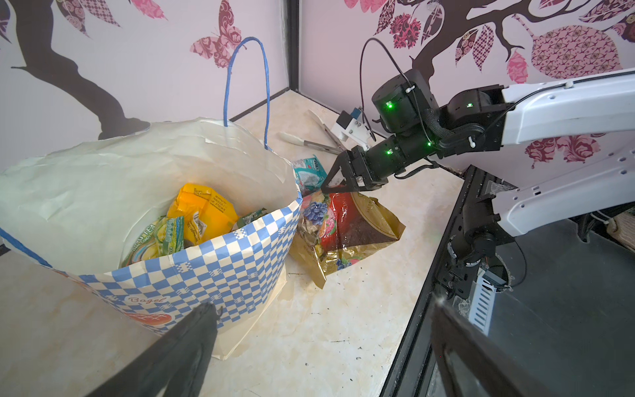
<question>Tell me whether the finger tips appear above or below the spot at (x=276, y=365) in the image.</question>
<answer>Above</answer>
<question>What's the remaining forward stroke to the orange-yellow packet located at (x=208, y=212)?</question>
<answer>Approx. 28.8 cm</answer>
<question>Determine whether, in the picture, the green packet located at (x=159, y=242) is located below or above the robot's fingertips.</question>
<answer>Above</answer>
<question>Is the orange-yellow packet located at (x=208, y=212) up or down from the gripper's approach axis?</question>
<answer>Down</answer>
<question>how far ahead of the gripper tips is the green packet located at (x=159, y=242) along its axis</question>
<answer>Approx. 25.1 cm</answer>
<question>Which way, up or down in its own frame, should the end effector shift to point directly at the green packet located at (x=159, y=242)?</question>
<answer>Down</answer>
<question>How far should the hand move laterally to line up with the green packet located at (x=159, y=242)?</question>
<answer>28.6 cm to the left</answer>
